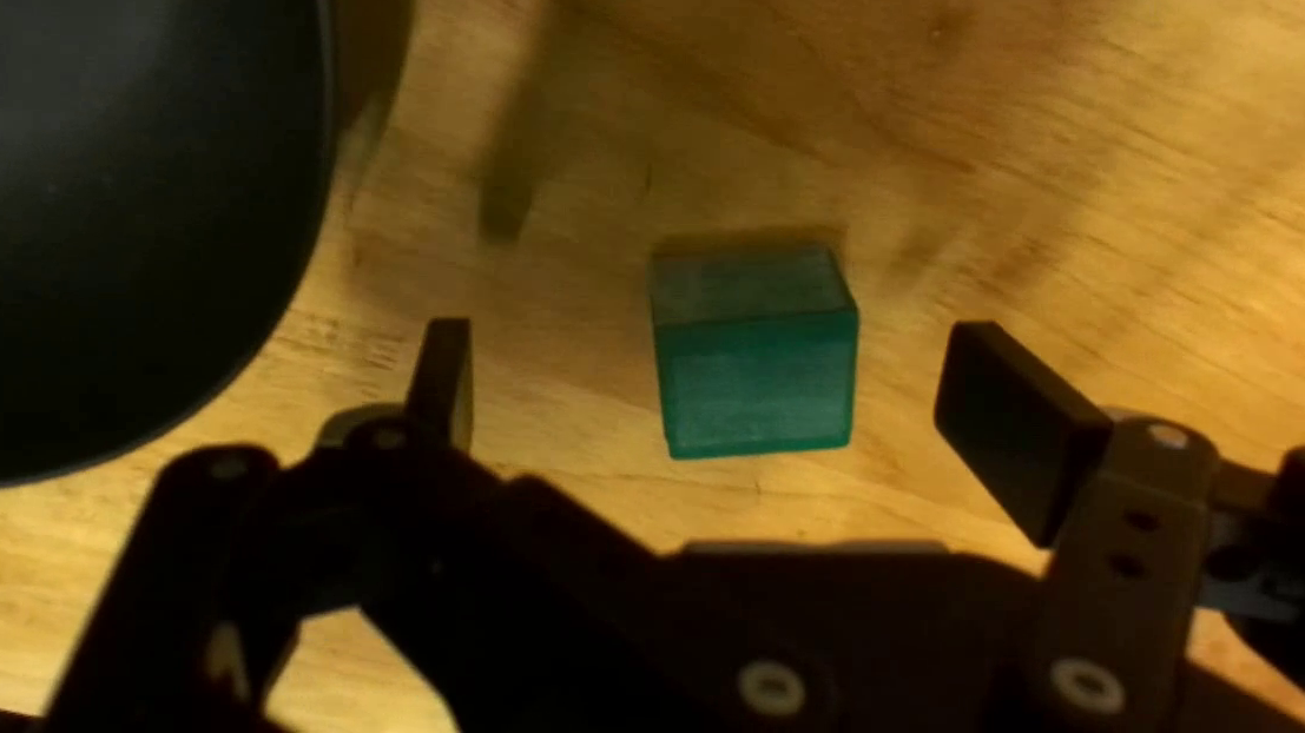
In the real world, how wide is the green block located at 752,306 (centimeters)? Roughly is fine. around 4 cm
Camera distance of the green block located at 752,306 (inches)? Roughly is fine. around 6 in
